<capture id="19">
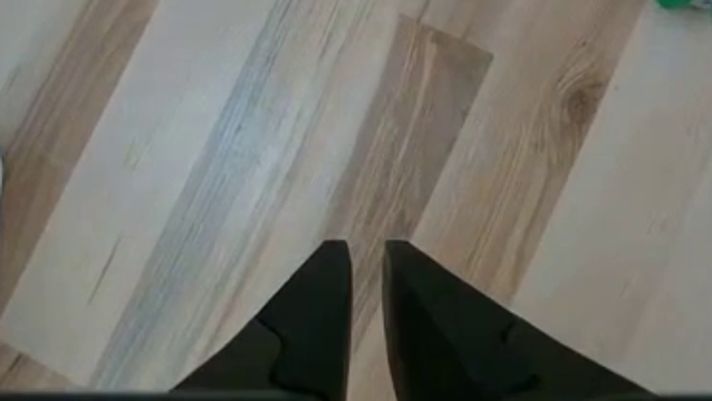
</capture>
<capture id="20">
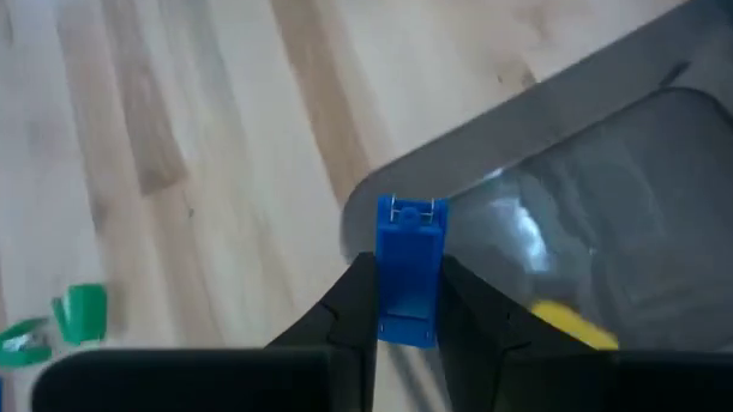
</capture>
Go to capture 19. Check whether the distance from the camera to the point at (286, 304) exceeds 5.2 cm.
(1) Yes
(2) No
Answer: (1)
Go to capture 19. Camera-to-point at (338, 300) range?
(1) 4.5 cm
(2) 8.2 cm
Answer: (2)
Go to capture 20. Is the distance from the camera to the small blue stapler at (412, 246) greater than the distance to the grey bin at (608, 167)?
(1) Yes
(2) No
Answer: (2)
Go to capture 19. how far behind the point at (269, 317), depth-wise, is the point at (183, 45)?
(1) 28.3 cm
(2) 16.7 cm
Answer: (2)
